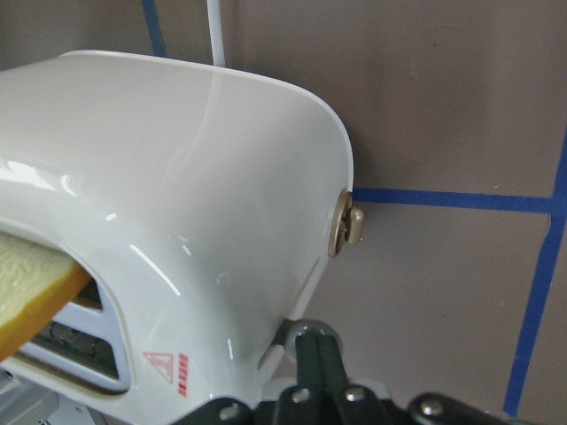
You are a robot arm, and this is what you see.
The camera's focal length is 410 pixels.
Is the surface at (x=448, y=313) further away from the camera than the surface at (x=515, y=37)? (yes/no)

yes

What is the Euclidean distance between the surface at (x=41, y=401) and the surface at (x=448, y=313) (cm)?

54.7 centimetres

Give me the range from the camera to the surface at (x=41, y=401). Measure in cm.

55.3 centimetres

